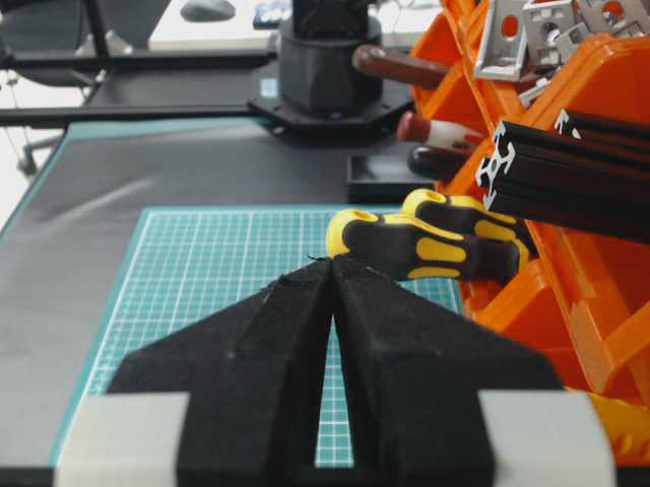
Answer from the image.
Input: Please tell me the depth of the spot at (x=521, y=208) as seen from the camera. Give it in cm. Answer in JSON.
Output: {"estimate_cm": 23.2}
Input: Need to know if the spot at (x=404, y=236) is further from the camera than the spot at (x=535, y=72). Answer in JSON.
Output: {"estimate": false}
Input: Could you estimate how far the spot at (x=208, y=355) is from the camera (cm)? Answer in JSON.
Output: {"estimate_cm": 6.5}
Input: Please report the distance between the lens and the spot at (x=58, y=220). Give it in cm. Answer in JSON.
Output: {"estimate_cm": 63.1}
Input: What distance separates the spot at (x=92, y=265) from the camera (cm)? Answer in JSON.
Output: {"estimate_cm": 57.6}
Input: How far does the spot at (x=584, y=187) lie from the point of view of this shot (cm)? Answer in JSON.
Output: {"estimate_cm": 22.7}
